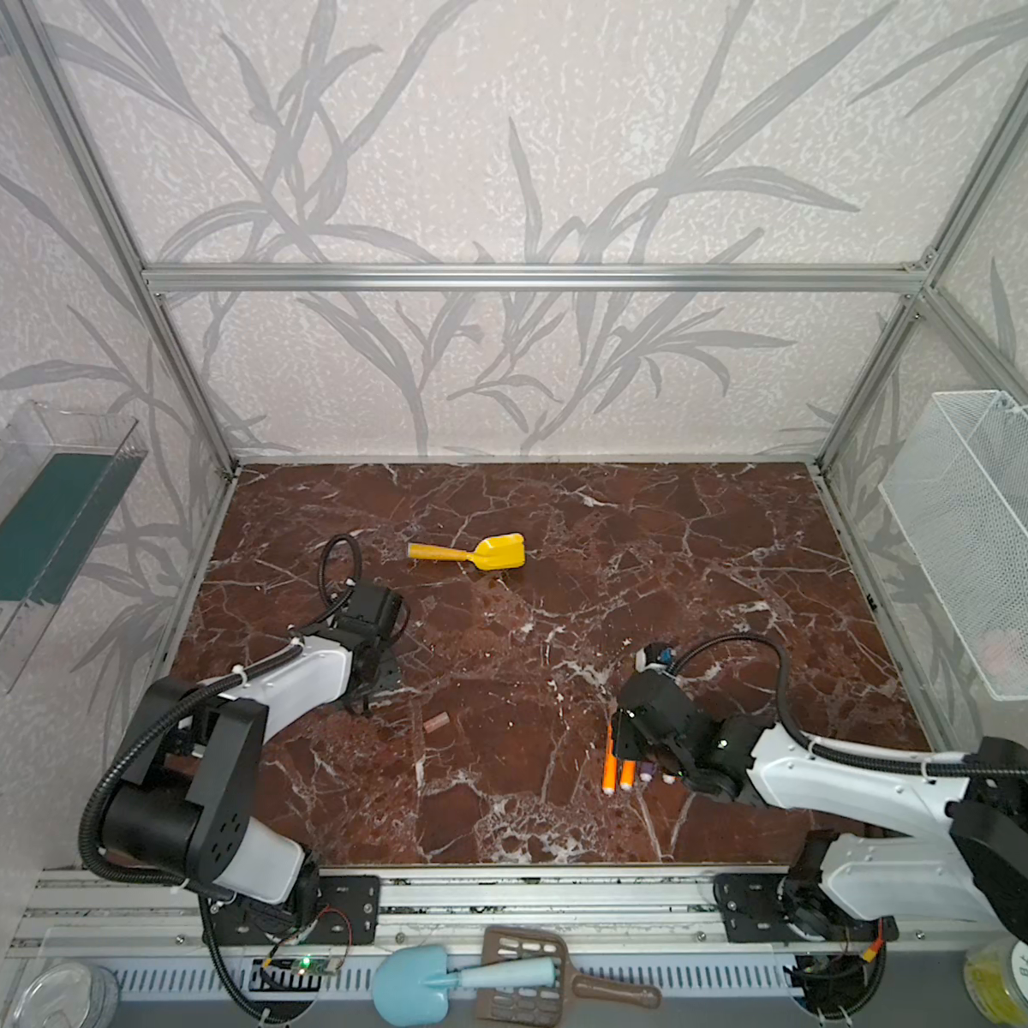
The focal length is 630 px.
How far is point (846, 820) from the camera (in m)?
0.548
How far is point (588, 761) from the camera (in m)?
0.872
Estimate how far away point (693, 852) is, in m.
0.799
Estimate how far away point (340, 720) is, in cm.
90.8
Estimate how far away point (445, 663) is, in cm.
96.5
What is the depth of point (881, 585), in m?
1.110
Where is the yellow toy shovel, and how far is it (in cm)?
(499, 551), 110.2 cm
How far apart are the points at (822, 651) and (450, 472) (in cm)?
71.3
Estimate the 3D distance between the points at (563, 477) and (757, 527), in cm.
36.7
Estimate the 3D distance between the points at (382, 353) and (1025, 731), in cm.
108.5
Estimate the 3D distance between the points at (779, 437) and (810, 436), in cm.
5.9
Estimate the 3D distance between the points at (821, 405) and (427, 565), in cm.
79.7
